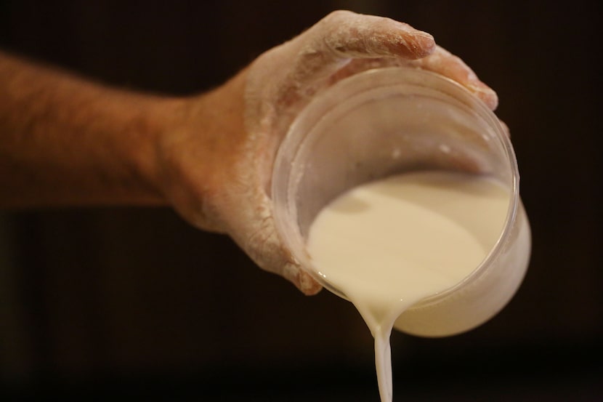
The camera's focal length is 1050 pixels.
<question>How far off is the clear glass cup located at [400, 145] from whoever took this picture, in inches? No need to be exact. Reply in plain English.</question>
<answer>Looking through the camera, the clear glass cup located at [400, 145] is about 20 in away.</answer>
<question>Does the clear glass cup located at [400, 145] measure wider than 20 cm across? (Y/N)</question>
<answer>N</answer>
